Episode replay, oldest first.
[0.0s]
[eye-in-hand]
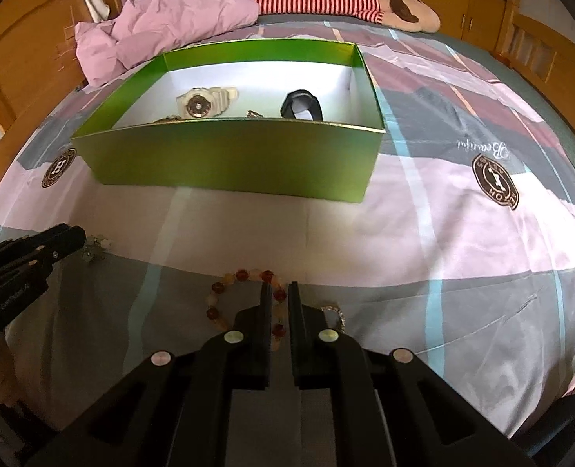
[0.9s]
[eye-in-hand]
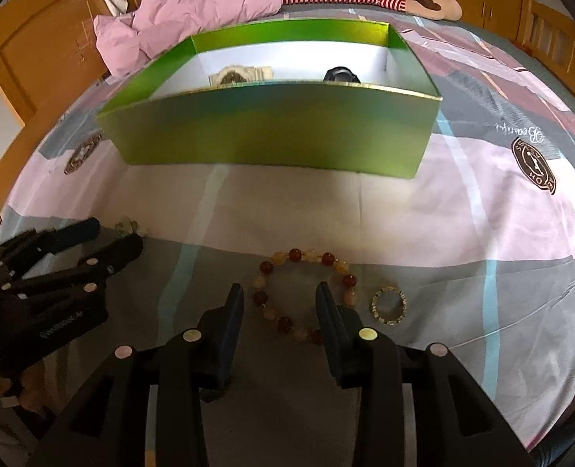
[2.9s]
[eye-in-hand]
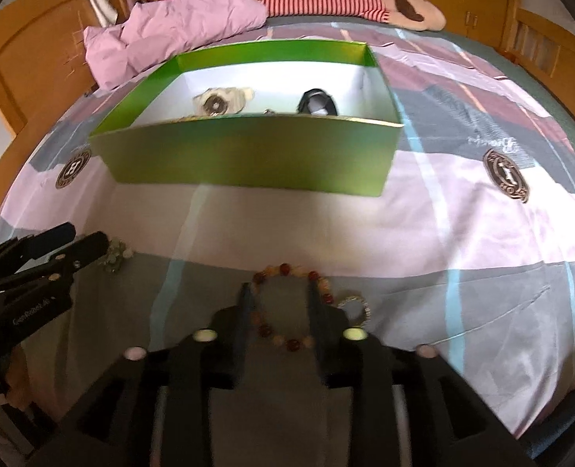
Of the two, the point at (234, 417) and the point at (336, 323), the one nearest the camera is the point at (336, 323).
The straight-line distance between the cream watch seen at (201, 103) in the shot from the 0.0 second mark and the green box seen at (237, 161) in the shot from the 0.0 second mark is 13.2 cm.
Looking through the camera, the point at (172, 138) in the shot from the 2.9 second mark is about 16.2 cm away.
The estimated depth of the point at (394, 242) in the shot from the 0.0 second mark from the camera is 17.1 cm.
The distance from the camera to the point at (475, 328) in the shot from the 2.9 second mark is 12.7 cm.
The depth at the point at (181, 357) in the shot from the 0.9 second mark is 6.4 cm.
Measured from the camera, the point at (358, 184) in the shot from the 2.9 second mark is 18.1 cm away.
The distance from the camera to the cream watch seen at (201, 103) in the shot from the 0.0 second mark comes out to 23.3 cm.
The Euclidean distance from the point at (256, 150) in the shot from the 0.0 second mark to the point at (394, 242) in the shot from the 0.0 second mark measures 12.1 cm.
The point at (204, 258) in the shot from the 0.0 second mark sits 16.9 cm from the camera.
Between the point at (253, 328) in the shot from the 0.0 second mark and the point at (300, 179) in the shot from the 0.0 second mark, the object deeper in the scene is the point at (300, 179) in the shot from the 0.0 second mark.
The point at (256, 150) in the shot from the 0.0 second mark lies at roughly 15.5 cm from the camera.
